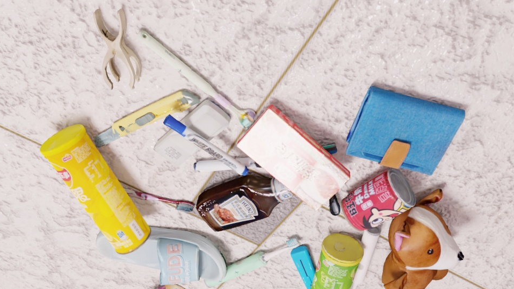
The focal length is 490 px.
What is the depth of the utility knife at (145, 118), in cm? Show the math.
Edge pixels: (93, 140), (197, 94)
Real size parallel to the image plane ≈ 16.5 cm
Size in the image = √((197 - 93)² + (140 - 94)²) = 114 px
Depth = focal length · real size / size in the image = 490 · 16.5 / 114 = 70.9 cm
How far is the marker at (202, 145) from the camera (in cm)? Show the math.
Edge pixels: (165, 118), (247, 173)
Real size parallel to the image plane ≈ 14.2 cm
Size in the image = √((247 - 165)² + (173 - 118)²) = 99 px
Depth = focal length · real size / size in the image = 490 · 14.2 / 99 = 70.3 cm
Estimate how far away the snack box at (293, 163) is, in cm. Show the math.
Edge pixels: (253, 124), (336, 193)
Real size parallel to the image plane ≈ 15.4 cm
Size in the image = √((336 - 253)² + (193 - 124)²) = 108 px
Depth = focal length · real size / size in the image = 490 · 15.4 / 108 = 69.9 cm
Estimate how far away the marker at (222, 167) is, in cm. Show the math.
Edge pixels: (193, 166), (255, 163)
Real size parallel to the image plane ≈ 9.5 cm
Size in the image = √((255 - 193)² + (166 - 163)²) = 62 px
Depth = focal length · real size / size in the image = 490 · 9.5 / 62 = 75.1 cm
